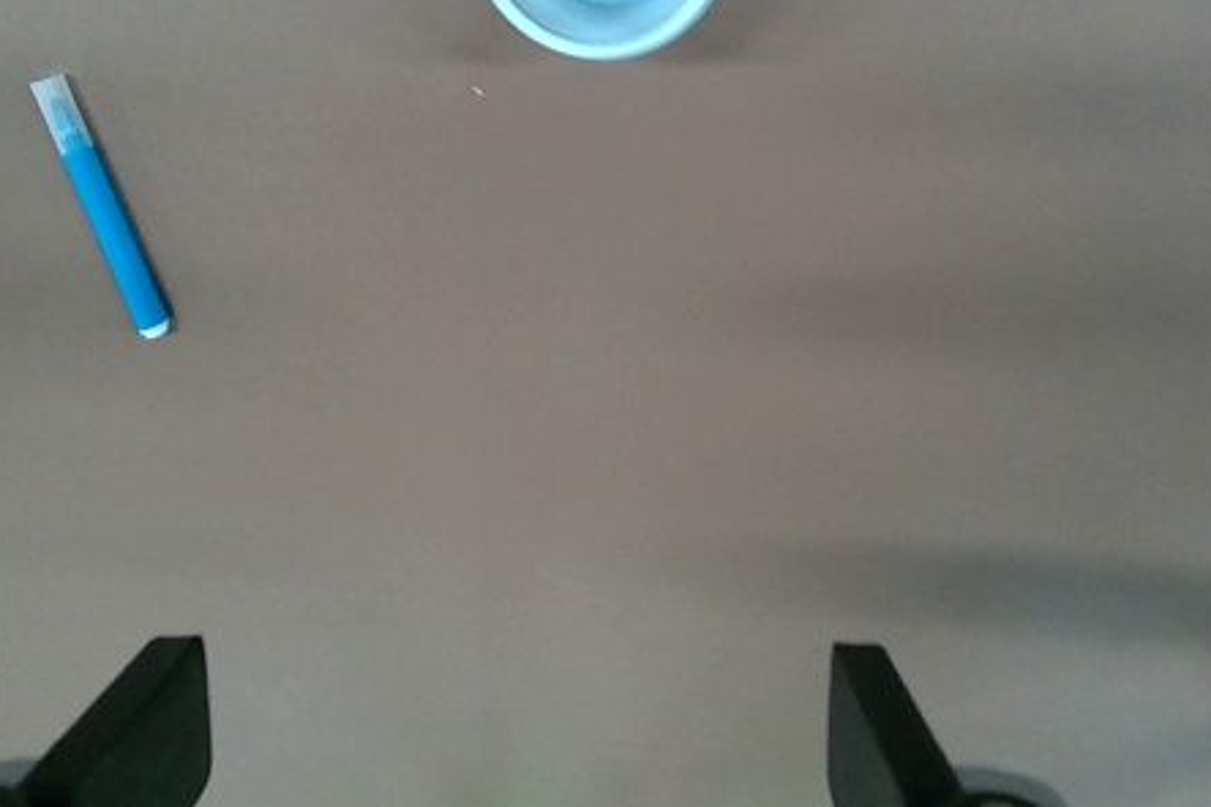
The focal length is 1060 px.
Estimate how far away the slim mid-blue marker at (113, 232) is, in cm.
49.8
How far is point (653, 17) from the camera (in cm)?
40.4
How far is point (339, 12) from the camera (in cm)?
47.1
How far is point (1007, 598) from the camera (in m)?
0.57
